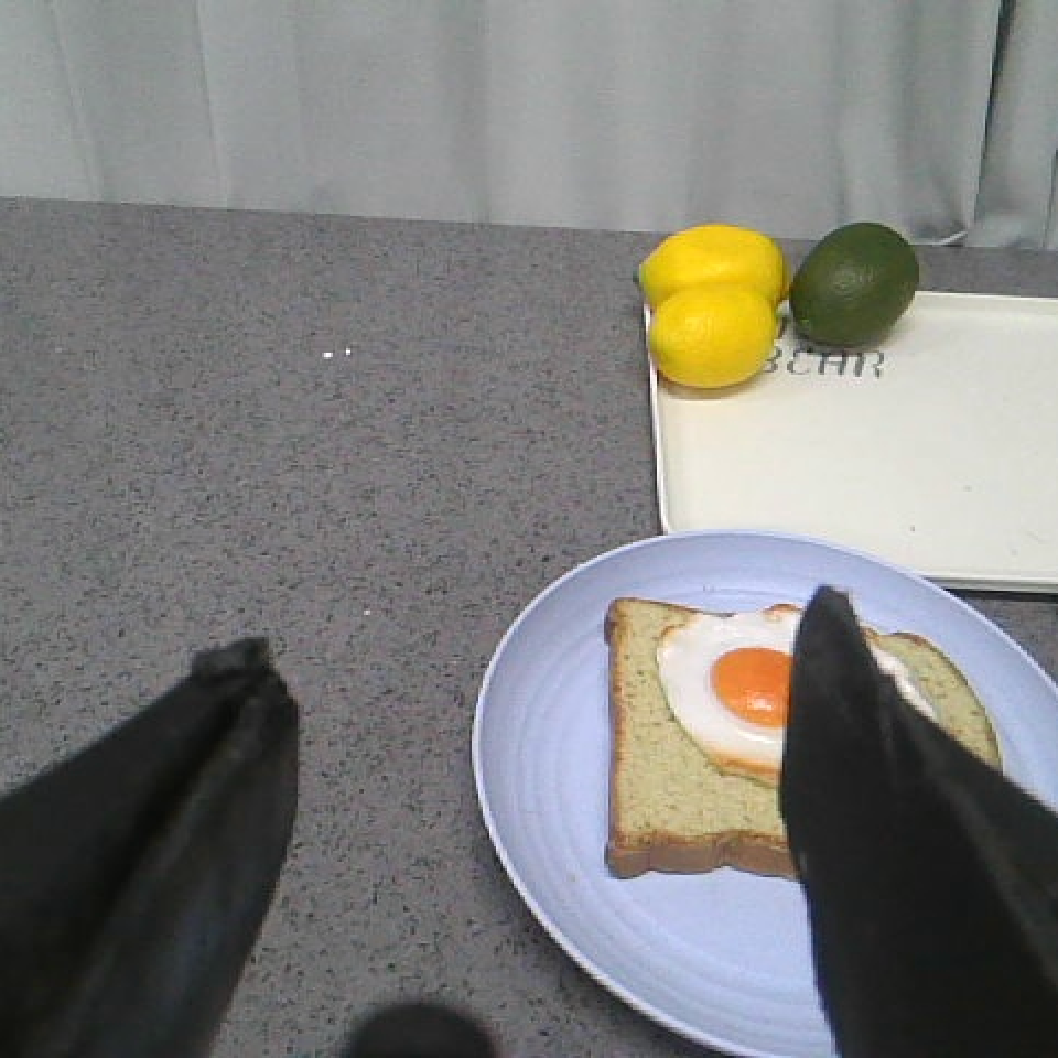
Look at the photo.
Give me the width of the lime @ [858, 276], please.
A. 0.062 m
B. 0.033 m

A. 0.062 m

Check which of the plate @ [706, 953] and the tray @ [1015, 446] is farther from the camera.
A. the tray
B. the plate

A. the tray

